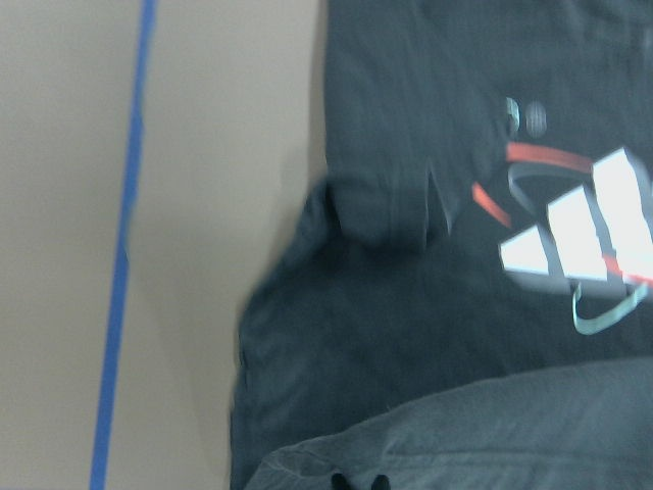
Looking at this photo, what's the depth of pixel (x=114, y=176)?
12.8 inches
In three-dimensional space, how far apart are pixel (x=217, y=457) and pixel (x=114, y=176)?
8.2 inches
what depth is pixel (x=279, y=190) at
13.5 inches
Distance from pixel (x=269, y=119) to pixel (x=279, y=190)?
2.0 inches
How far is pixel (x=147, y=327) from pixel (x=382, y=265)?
6.7 inches
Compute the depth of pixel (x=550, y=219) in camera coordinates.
14.6 inches
